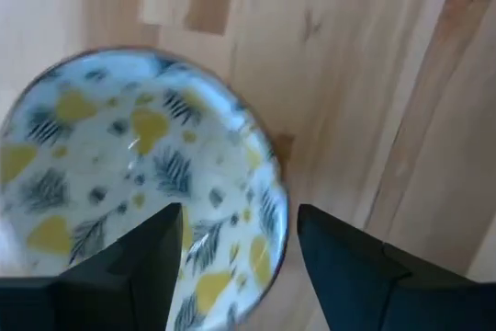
In gripper-forward terms, how far away is the patterned mini bowl near (134,175) from the tips? Roughly is fine. Tell me briefly.
=> Around 5 cm forward.
Measure the sideways offset of the patterned mini bowl near (134,175) from the jaws. Roughly is fine. Tell me briefly.
=> Roughly 5 cm to the left.
